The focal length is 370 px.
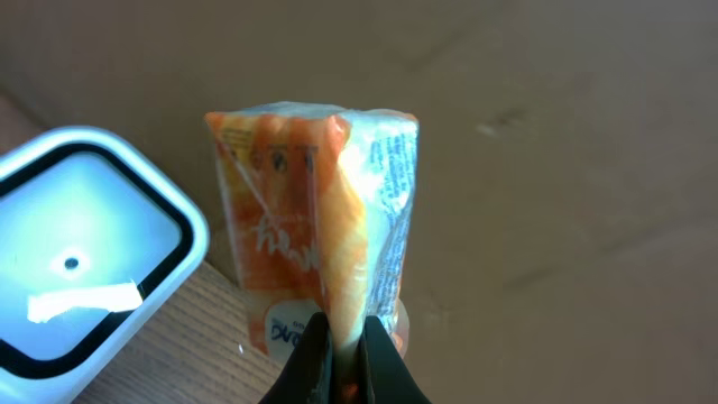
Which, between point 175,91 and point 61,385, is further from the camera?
point 175,91

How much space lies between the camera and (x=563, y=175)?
179mm

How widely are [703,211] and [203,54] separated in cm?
26.2

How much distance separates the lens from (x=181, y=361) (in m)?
0.228

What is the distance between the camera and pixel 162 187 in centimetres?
17.5

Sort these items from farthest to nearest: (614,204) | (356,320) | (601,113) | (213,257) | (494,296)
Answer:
(213,257)
(494,296)
(614,204)
(601,113)
(356,320)

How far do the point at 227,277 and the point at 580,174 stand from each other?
0.795 feet

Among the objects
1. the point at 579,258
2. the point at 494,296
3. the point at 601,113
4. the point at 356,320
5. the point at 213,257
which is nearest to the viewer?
the point at 356,320

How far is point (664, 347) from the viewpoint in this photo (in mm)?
222

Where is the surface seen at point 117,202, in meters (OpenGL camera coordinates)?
(-0.108, -0.001, -0.164)

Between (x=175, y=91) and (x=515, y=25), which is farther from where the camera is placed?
(x=175, y=91)

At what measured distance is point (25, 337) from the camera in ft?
0.441

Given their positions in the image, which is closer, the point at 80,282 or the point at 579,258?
the point at 80,282

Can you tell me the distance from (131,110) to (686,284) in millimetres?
338

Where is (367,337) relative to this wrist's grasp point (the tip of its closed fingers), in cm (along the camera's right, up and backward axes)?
(0.3, 0.5, 1.5)

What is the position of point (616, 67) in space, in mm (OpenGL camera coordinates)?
(107, 55, -148)

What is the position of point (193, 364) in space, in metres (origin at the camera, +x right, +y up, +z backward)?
(-0.104, -0.105, -0.232)

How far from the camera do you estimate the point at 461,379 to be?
0.969 ft

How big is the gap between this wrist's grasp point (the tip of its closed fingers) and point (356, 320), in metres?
0.018

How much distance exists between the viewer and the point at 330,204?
74 mm

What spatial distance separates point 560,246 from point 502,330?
83 millimetres

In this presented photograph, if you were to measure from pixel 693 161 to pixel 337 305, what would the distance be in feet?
0.587

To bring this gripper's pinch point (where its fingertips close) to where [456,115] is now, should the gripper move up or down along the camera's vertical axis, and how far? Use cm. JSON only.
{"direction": "up", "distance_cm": 7.6}

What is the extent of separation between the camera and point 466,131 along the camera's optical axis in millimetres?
180

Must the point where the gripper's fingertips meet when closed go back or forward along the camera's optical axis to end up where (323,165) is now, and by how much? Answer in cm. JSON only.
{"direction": "back", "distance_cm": 2.2}

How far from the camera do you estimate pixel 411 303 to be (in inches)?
10.25

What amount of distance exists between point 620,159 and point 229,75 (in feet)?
0.658
